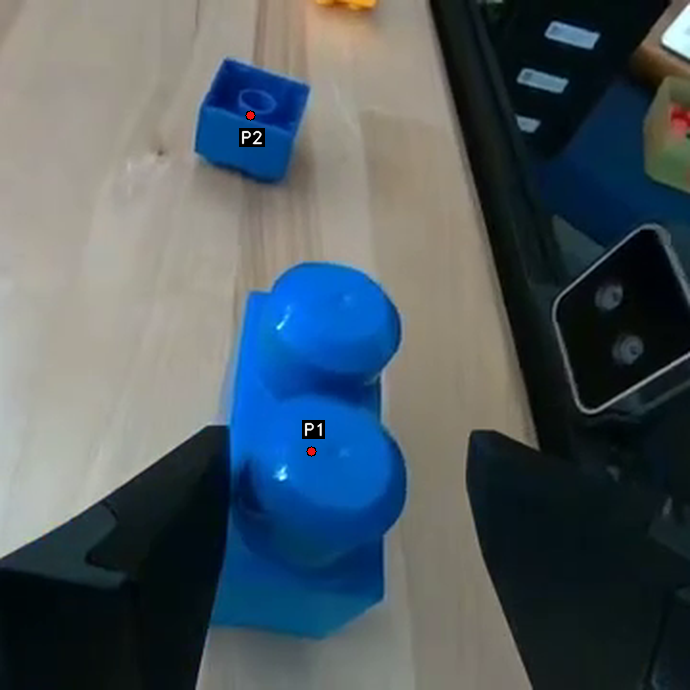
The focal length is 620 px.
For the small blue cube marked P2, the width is 3.3 cm.
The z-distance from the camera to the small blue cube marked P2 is 20.6 cm.
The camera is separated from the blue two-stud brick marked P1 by 9.9 cm.
